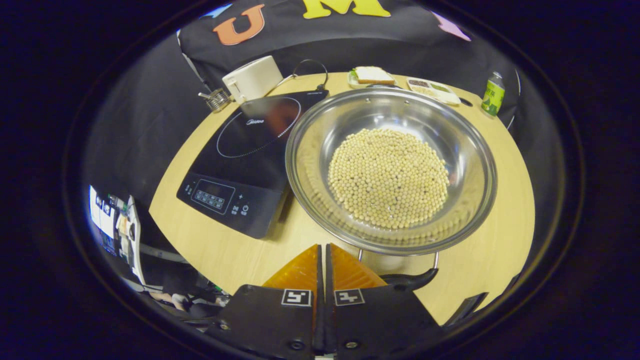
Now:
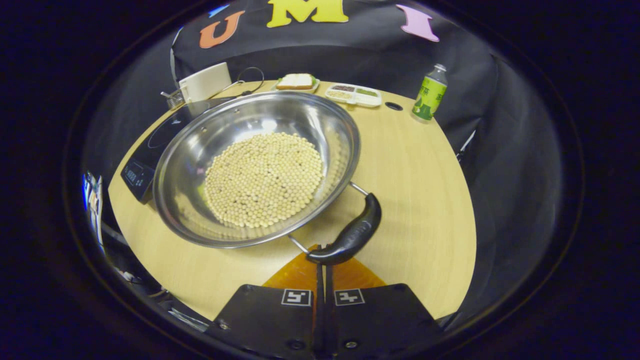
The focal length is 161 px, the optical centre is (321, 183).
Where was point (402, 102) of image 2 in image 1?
[468, 97]
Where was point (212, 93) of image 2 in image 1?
[268, 89]
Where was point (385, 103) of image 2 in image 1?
[459, 99]
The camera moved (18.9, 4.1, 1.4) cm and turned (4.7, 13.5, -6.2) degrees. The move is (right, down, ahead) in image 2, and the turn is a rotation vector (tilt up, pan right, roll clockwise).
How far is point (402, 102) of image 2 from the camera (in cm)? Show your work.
Same point in image 1: (468, 97)
Lens distortion: too large to triangulate
Depth by eye ≈ 42.8 cm
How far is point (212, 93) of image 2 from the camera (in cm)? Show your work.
Same point in image 1: (268, 89)
Lens distortion: too large to triangulate
Depth by eye ≈ 44.8 cm
